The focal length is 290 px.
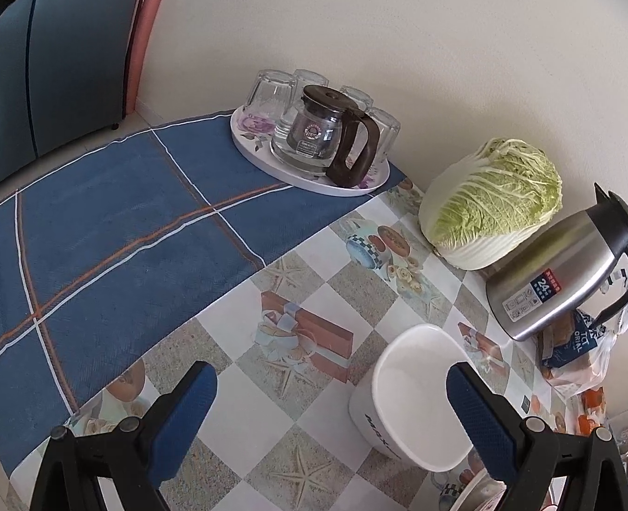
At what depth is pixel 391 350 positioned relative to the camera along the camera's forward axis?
0.188 m

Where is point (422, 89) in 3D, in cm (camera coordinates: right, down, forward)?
(18.5, -30.2, 42.0)

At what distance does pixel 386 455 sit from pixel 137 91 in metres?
1.536

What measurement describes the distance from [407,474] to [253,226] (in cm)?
28.7

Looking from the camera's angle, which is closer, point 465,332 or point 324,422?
point 324,422

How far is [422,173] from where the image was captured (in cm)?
49.8

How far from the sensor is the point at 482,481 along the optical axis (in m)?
0.142

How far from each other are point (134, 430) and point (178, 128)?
0.418m

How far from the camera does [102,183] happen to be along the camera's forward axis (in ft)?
0.842

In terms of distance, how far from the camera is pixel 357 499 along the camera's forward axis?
0.161 meters

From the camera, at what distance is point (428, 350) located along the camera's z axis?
0.225 m

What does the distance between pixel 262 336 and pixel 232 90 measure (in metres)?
0.719

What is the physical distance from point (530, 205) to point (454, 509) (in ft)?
1.045

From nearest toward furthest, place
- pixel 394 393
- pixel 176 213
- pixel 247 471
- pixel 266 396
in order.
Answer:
1. pixel 247 471
2. pixel 266 396
3. pixel 394 393
4. pixel 176 213

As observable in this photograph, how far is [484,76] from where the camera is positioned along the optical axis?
13.41 inches

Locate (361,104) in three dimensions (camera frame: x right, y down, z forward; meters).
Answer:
(0.074, -0.251, 0.418)

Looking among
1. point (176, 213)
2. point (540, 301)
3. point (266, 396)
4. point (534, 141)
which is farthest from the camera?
point (534, 141)

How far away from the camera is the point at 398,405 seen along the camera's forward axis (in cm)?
22.5

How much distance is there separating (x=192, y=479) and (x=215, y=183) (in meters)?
0.300

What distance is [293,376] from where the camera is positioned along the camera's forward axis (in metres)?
0.214

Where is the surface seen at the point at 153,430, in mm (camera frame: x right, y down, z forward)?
(-47, 48, 60)

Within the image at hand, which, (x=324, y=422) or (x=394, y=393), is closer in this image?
(x=324, y=422)

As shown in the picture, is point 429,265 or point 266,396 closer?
point 266,396
